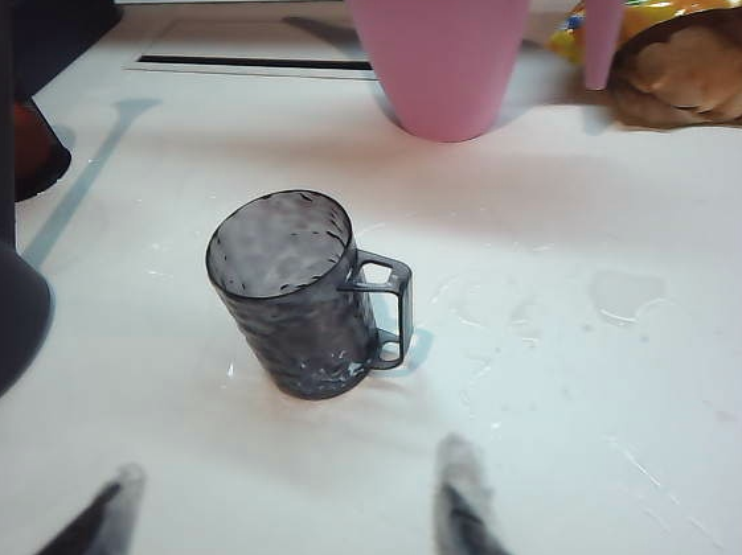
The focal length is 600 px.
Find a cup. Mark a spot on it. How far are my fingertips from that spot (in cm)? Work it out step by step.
Where the fingertips would meet: at (283, 494), depth ≈ 9.6 cm
Cup: at (286, 262), depth ≈ 33.6 cm
Ahead = object depth - fingertip depth = 33.6 - 9.6 = 24.0 cm
Right of the fingertips ≈ -2.1 cm
Down from the fingertips ≈ -3.6 cm
Distance = √(ahead² + right² + down²) = √(24.0² + (-2.1)² + (-3.6)²) = 24.4 cm
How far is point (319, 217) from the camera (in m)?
0.323
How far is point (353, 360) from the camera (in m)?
0.332
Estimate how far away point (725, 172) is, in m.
0.399
